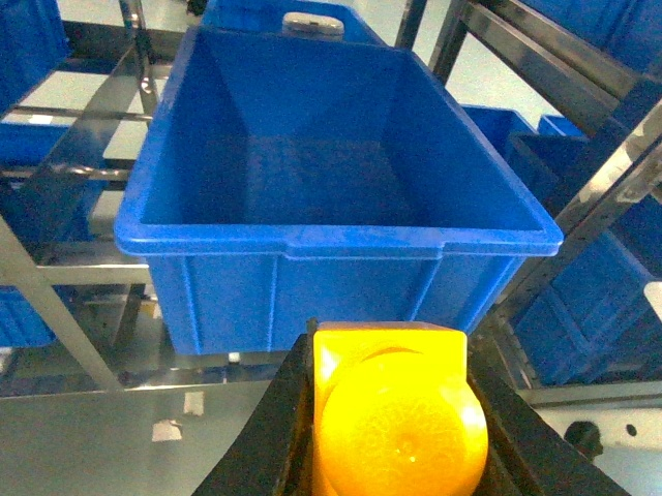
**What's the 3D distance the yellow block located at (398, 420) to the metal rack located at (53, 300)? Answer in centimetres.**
60.6 cm.

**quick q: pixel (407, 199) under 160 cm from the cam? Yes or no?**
Yes.

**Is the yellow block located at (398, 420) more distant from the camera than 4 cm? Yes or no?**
Yes.

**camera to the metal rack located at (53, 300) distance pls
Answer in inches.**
21.0 in.

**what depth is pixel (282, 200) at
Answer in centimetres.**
63.7 cm.

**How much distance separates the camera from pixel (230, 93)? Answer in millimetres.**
696 mm.

